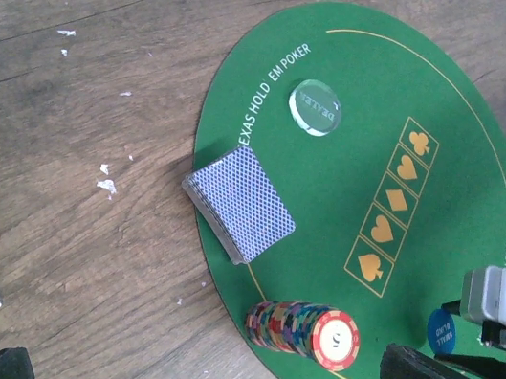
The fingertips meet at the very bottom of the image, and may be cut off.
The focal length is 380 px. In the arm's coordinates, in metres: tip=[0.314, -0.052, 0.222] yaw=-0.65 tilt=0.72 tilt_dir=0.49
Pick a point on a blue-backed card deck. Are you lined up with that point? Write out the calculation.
Blue-backed card deck: pixel (239, 206)
Where the gripper would land if lowered vertically: (114, 331)
Gap right in the image ≈ 0.097 m
Gap up in the image ≈ 0.102 m
Image right, in the arm's axes = (cos(yaw), sin(yaw)) = (cos(-0.65), sin(-0.65)) = (0.796, -0.605)
Image up, in the arm's axes = (-sin(yaw), cos(yaw)) = (0.605, 0.796)
Move = gap right * image right + gap up * image up = 0.097 * (0.796, -0.605) + 0.102 * (0.605, 0.796) = (0.139, 0.023) m
New position = tip + move = (0.314, -0.052) + (0.139, 0.023) = (0.453, -0.029) m
Length of the move = sqrt(0.139^2 + 0.023^2) = 0.141 m
Lined up (within 0.02 m)? 0.141 >= 0.02, so no
